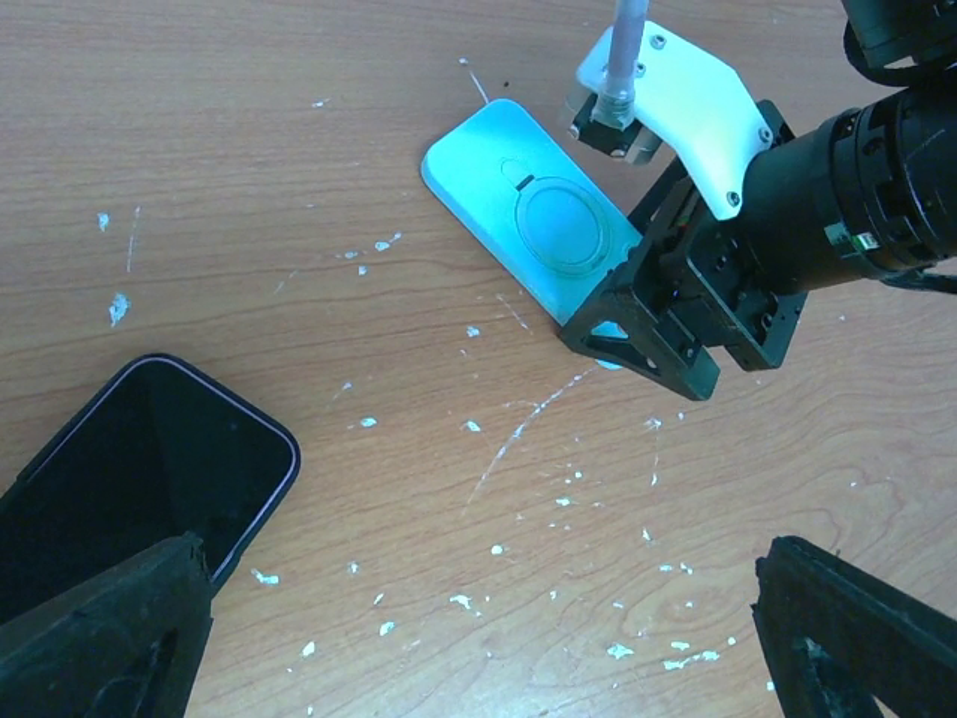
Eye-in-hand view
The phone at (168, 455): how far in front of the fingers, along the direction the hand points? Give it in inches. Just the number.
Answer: 4.1
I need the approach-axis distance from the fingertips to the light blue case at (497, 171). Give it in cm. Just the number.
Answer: 24.3
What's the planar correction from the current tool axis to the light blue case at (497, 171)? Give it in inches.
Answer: right: 0.3, up: 1.3
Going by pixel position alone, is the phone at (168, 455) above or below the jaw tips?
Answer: above
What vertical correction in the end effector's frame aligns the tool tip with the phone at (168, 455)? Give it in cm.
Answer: down: 4.8
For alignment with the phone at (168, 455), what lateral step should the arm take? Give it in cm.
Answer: left: 11.4
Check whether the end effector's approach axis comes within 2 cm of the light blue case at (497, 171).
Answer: no
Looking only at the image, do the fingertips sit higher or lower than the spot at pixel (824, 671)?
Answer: higher
